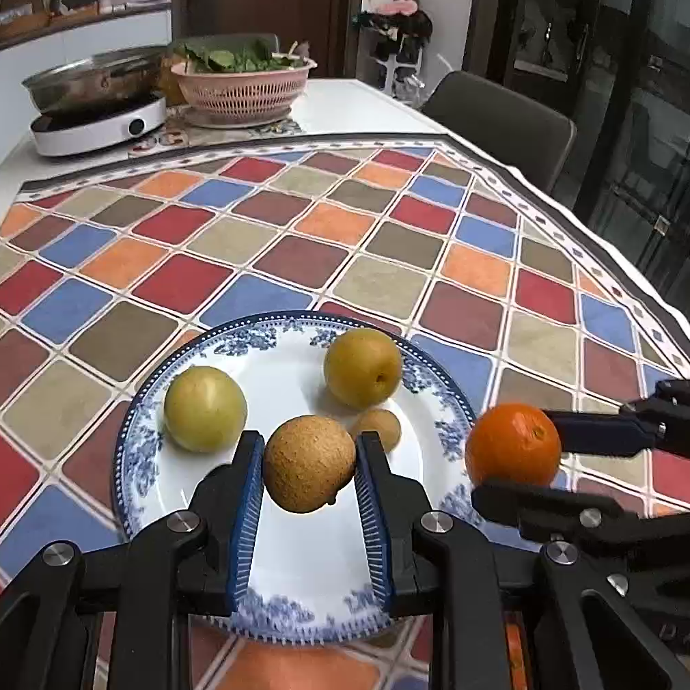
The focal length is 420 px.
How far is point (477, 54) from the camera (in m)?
1.45
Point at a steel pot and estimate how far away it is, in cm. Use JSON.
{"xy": [102, 80], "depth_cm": 48.4}
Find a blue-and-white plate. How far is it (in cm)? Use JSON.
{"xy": [307, 592], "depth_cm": 18.0}
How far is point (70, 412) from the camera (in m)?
0.25
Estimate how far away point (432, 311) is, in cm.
33.7
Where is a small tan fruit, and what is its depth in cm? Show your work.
Pixel: (311, 451)
Edges: (264, 464), (354, 464)
Size in pixels = 354 - 264 = 90 px
True size ≈ 2.4 cm
Depth = focal length × true size / size in pixels = 420 × 2.4 / 90 = 11.2 cm
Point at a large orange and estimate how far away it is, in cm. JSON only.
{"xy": [512, 441], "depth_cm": 12.9}
